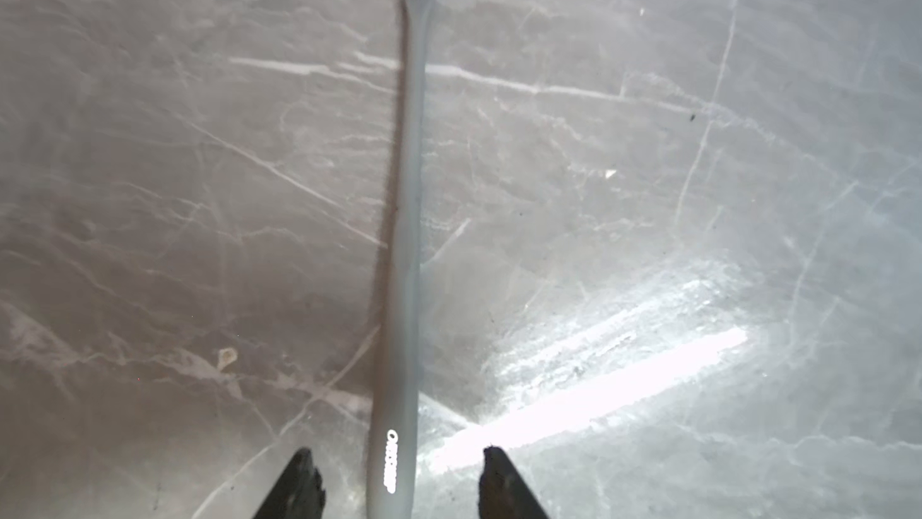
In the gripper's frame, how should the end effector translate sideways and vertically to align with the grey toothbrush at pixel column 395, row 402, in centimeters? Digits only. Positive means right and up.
-0.2, -2.2
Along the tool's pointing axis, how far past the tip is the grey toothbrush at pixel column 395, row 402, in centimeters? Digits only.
3.8
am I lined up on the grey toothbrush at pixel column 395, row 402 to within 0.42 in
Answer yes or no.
no
